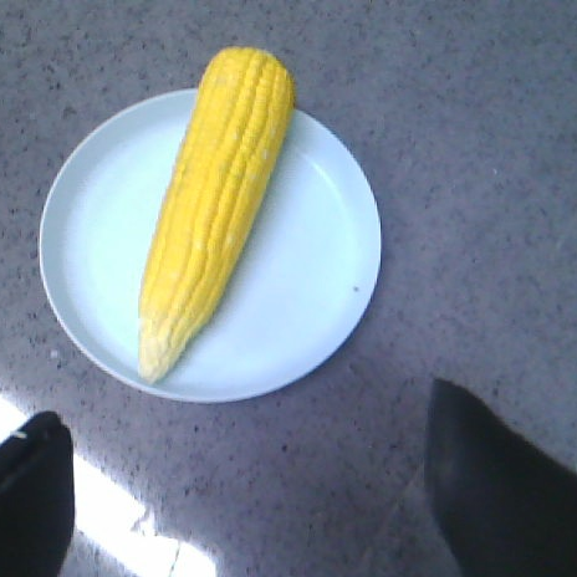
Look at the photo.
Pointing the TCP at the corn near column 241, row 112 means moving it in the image up.
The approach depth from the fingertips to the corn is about 9 in.
